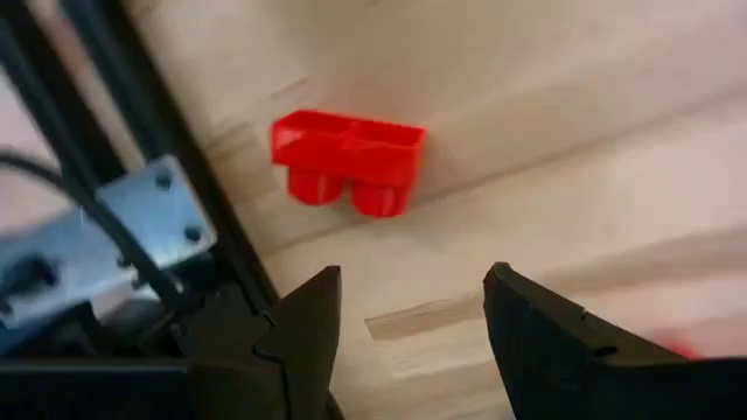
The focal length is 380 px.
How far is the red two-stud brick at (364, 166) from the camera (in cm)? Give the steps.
True size ≈ 6.3 cm
Opposite edges: (271, 151), (417, 175)
Size in pixels = √((417 − 271)² + (175 − 151)²) = 148 px
Distance from the camera = focal length × true size ÷ size in pixels = 380 × 6.3 ÷ 148 = 16.2 cm
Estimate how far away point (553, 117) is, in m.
0.16
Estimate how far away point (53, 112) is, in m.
0.20
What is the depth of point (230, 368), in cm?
4.3
